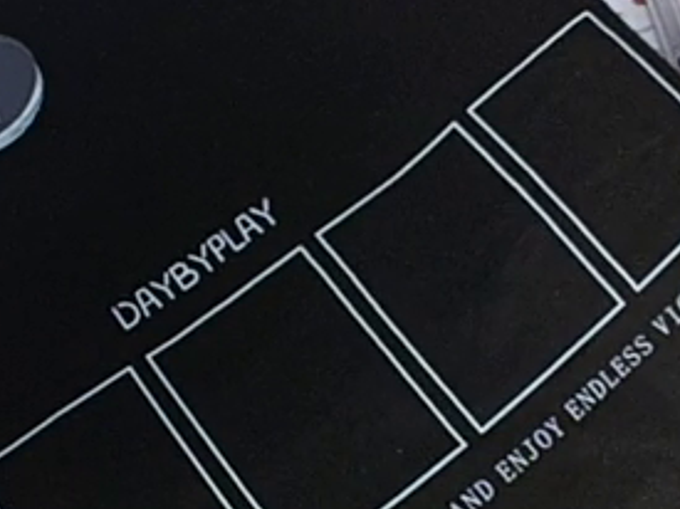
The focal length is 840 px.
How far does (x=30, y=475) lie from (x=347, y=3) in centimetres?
23.0

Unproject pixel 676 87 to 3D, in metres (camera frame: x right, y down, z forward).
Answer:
(0.139, -0.065, 0.324)

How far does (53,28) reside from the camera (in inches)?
13.85

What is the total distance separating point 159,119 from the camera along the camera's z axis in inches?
13.10

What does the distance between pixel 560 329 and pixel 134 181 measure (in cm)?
17.1

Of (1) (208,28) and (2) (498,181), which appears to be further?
(1) (208,28)

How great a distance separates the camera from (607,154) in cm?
31.7

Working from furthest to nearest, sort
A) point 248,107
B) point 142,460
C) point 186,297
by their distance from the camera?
point 248,107 → point 186,297 → point 142,460

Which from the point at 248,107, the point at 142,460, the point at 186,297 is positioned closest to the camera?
the point at 142,460

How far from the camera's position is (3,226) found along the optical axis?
0.315 metres

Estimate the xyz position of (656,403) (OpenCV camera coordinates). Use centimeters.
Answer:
(11.4, 5.5, 28.8)

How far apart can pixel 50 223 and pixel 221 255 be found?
70 millimetres

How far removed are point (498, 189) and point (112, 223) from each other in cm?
14.8

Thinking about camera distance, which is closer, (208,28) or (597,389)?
(597,389)

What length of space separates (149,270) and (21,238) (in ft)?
0.180

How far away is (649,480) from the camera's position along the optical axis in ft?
0.917

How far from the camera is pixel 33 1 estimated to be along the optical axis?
358mm

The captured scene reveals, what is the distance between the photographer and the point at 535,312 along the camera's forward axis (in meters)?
0.301

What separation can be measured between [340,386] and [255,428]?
0.107ft

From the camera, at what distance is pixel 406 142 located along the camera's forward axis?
0.325 m

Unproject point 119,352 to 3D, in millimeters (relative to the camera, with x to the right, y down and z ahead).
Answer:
(-79, 36, 297)

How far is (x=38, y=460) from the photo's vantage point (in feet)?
0.918
